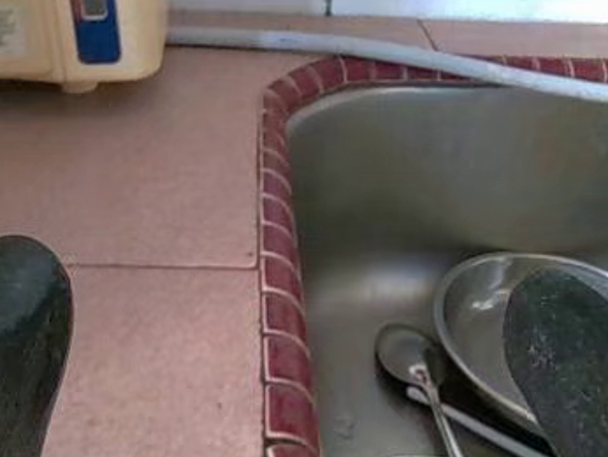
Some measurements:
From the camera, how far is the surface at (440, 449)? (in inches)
15.1 inches.
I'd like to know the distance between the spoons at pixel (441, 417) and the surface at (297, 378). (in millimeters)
209 millimeters.
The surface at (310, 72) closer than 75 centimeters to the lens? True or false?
True.
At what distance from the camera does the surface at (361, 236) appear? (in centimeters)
44.9 centimeters.
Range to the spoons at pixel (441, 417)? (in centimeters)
39.0 centimeters.
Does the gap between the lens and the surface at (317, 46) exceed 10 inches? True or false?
True.
